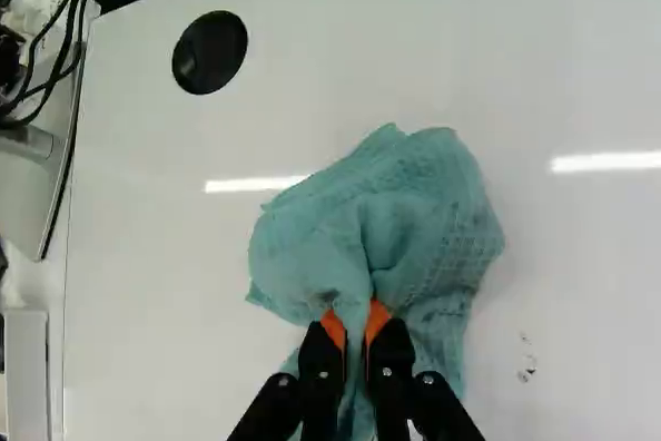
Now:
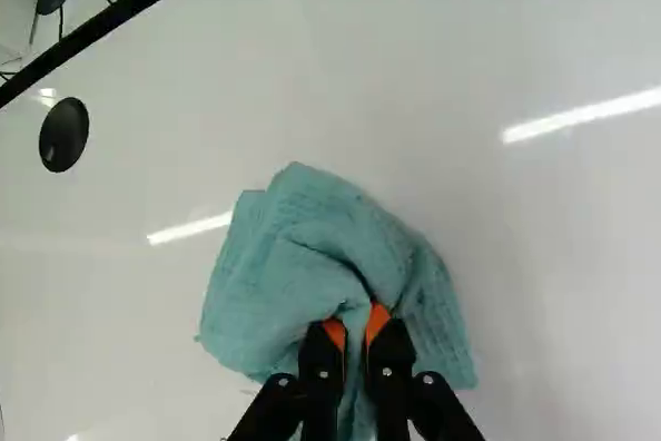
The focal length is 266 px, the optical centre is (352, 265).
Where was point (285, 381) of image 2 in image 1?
on the gripper
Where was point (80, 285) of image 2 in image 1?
[205, 229]
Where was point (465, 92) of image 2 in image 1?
out of view
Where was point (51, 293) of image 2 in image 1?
[163, 230]
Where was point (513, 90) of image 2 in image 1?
out of view
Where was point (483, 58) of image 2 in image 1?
out of view
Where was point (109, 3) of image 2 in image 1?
out of view
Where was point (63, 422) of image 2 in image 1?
[150, 377]
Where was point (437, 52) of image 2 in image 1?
out of view
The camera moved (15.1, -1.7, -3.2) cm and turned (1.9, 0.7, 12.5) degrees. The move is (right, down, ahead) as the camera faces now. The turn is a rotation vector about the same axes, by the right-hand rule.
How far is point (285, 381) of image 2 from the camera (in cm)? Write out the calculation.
Match in image 1: it moves with the camera, so can't triangulate
Depth by eye ~ 12.3 cm
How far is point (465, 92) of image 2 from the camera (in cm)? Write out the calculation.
Match in image 1: out of view, so can't triangulate
Depth by eye ~ 19.8 cm
